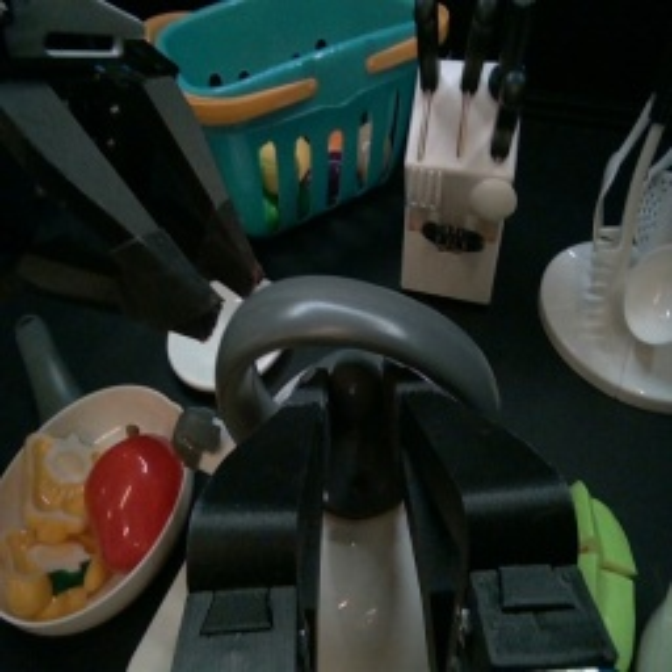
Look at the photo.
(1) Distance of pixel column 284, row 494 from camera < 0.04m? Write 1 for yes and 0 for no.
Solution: 0
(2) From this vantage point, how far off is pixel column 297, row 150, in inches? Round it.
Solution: Looks like 16in.
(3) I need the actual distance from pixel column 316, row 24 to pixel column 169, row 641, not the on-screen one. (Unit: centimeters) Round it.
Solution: Estimated: 54cm.
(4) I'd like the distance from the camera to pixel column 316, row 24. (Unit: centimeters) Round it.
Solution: Depth: 53cm.
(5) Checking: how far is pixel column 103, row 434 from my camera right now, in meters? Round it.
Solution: Close to 0.29m.
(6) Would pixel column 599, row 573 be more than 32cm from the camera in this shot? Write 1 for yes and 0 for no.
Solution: 0
